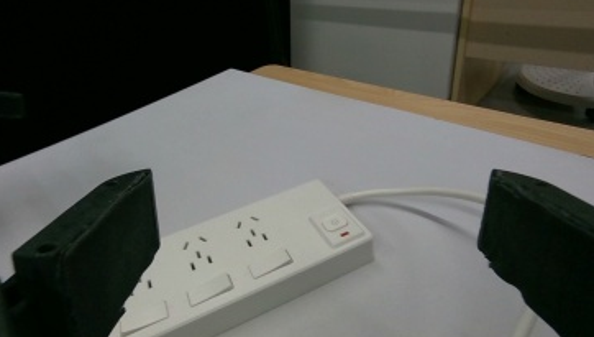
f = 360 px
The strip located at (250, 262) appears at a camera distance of 252mm.
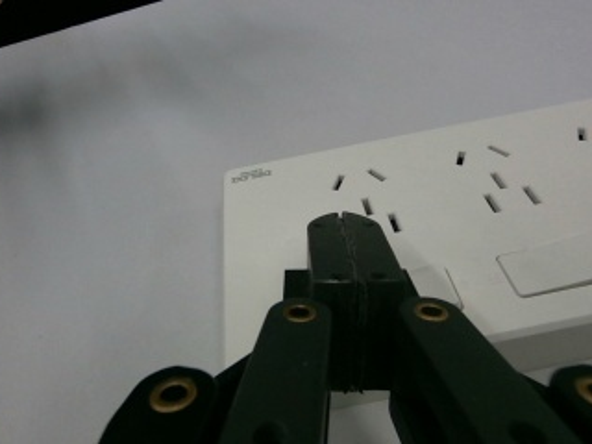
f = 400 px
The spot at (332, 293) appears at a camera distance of 78mm.
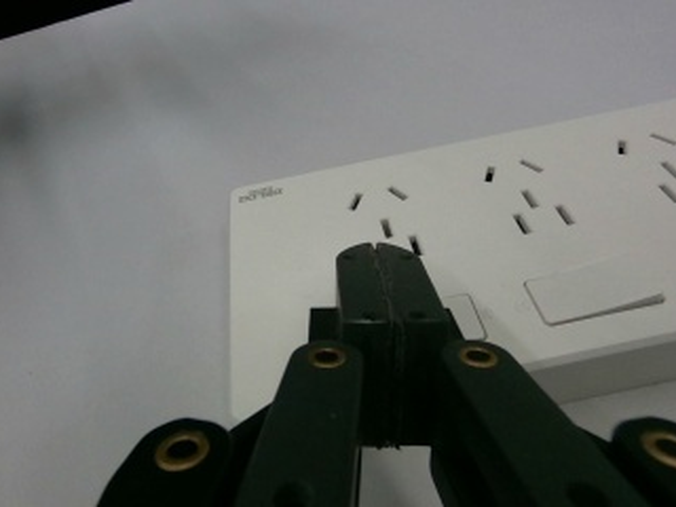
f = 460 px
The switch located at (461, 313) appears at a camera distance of 113mm.
